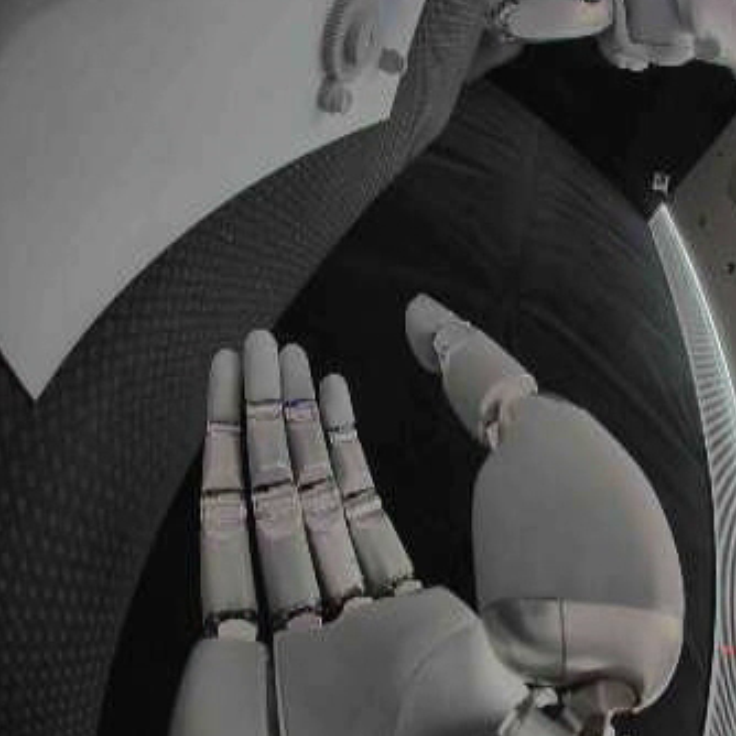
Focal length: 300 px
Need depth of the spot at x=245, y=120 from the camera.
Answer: Roughly 5.8 inches
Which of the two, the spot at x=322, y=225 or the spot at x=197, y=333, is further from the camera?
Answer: The spot at x=322, y=225
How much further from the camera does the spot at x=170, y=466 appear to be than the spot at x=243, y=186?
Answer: Roughly 1.4 inches
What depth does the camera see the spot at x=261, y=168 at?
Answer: Roughly 7.2 inches
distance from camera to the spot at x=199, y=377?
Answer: Roughly 8.6 inches
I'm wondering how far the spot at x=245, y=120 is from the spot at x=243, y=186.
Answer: Roughly 1.4 inches
